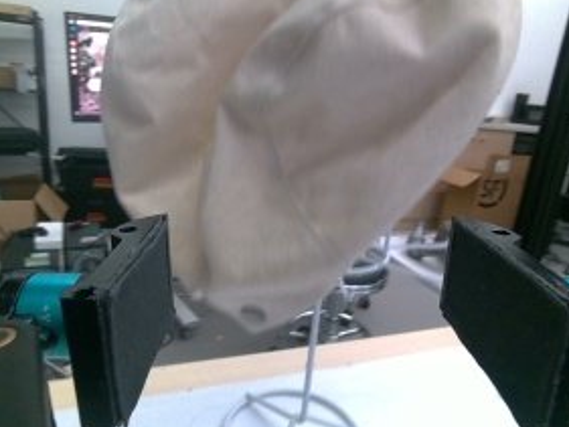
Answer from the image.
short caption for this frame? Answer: Beige fabric item between black gripper fingers
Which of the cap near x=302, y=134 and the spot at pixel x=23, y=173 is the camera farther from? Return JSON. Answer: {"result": "spot at pixel x=23, y=173"}
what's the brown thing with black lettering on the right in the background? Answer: It's a cardboard box.
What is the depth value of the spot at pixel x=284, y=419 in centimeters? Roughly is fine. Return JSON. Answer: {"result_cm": 44}
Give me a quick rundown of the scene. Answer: A large piece of beige fabric, possibly a hat, fills the upper middle of the view between two black gripper fingers. Below it is a thin wire stand with a round base on a white tabletop. The background looks like a workshop or lab with shelving, cardboard boxes and a wall-mounted screen.
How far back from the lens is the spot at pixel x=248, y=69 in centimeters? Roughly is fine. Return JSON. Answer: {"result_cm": 18}
